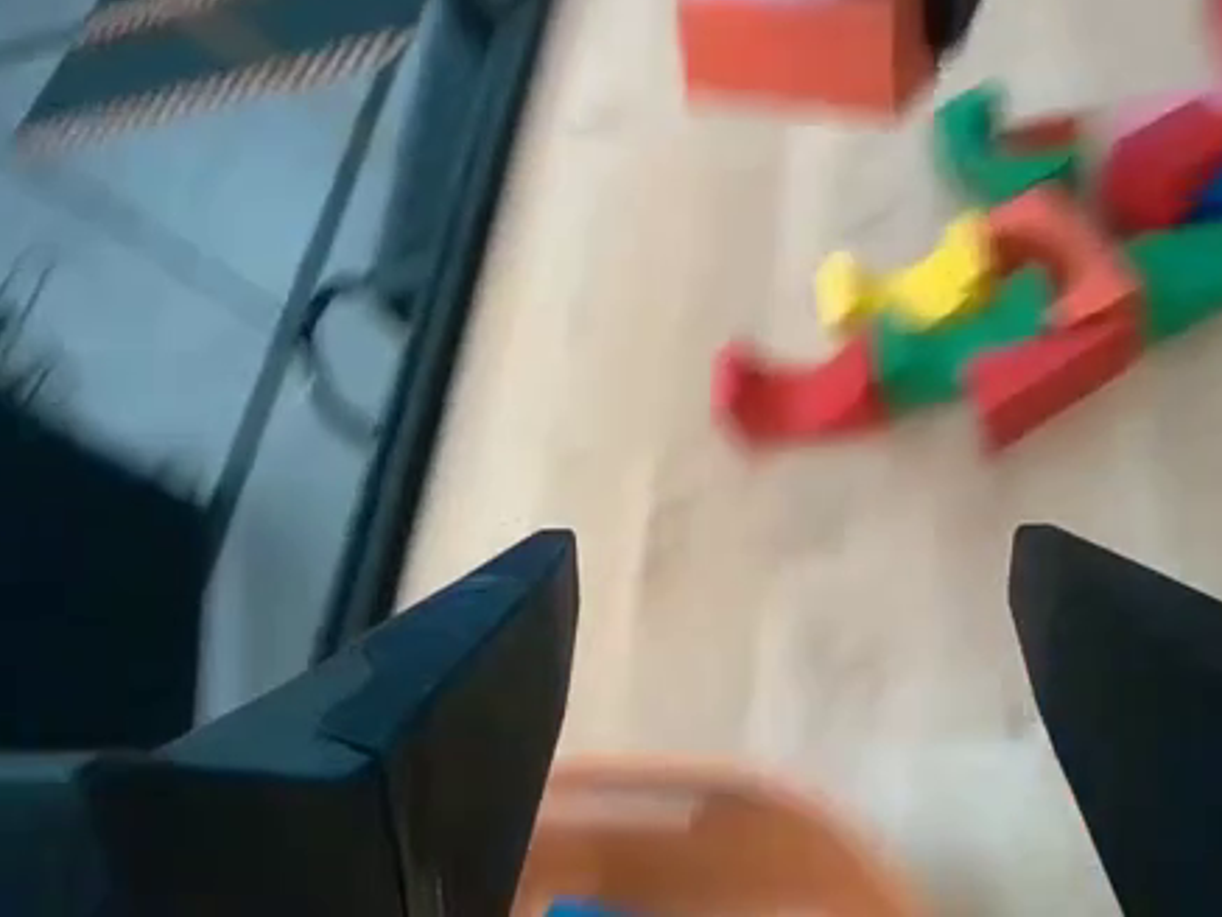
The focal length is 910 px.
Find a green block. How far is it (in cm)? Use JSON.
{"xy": [994, 174], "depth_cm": 35.0}
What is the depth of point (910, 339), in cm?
34.2
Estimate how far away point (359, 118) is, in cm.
212.1
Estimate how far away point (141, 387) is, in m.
1.906
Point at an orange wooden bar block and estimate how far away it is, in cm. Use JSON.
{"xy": [817, 48], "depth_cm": 21.4}
